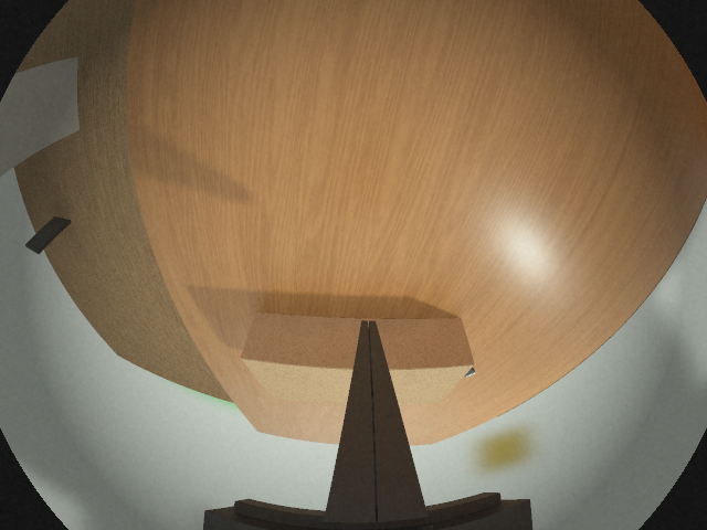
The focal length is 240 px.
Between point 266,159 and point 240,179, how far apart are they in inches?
0.96

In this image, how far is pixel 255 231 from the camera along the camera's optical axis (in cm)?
16.8

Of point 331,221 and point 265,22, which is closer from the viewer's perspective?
point 265,22

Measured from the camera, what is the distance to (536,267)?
18.1 centimetres

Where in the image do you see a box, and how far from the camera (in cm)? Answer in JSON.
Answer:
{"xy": [329, 349], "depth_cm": 20.1}

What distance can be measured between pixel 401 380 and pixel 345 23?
0.866 feet

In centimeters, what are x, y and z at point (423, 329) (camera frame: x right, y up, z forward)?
(6.6, -6.1, 21.6)

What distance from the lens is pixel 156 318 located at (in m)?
1.956

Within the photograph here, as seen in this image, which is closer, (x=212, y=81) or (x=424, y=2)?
(x=424, y=2)

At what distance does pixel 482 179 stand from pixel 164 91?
0.725ft

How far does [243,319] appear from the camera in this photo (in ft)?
0.791

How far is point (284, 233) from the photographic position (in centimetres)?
16.9

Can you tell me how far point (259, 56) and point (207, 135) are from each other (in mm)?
60

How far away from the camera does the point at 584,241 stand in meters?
0.157

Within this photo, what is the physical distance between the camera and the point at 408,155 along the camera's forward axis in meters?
0.130

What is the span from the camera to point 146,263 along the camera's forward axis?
1441 mm

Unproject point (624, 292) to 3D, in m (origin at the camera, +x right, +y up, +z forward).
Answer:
(0.424, -0.042, 0.203)

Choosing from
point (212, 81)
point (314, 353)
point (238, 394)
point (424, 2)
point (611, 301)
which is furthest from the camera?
point (238, 394)
